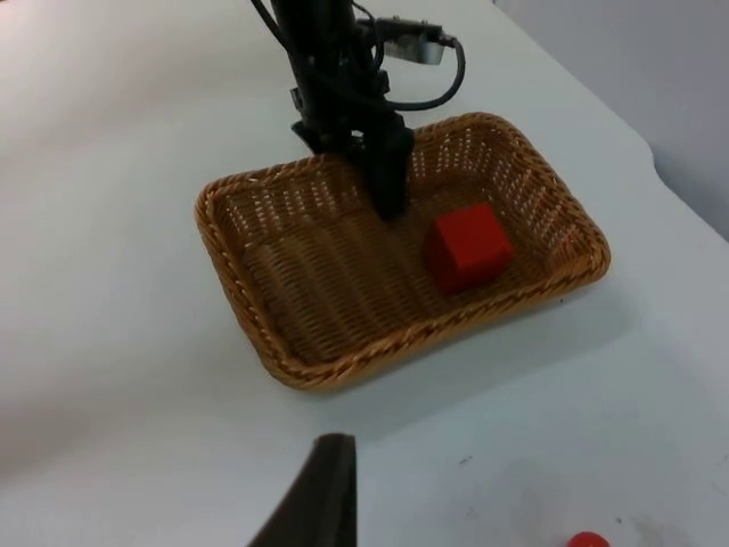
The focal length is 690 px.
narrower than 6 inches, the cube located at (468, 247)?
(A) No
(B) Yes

B

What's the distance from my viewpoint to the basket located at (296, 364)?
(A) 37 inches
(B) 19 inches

B

